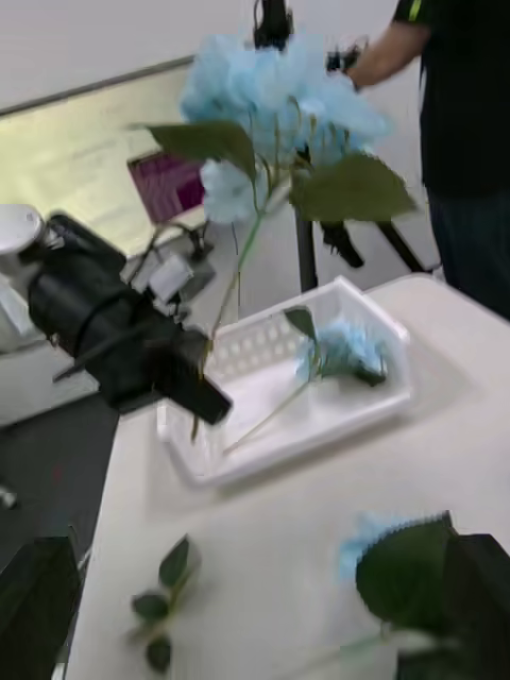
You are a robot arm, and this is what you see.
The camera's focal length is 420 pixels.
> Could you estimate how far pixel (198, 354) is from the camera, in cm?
approximately 35.9 centimeters
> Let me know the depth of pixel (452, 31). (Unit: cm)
approximately 81.6 centimeters
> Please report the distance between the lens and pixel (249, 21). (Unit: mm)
approximately 1655 millimeters
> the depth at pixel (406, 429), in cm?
approximately 57.9 centimeters
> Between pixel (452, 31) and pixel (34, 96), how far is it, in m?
approximately 1.419 meters
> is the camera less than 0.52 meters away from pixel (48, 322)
yep
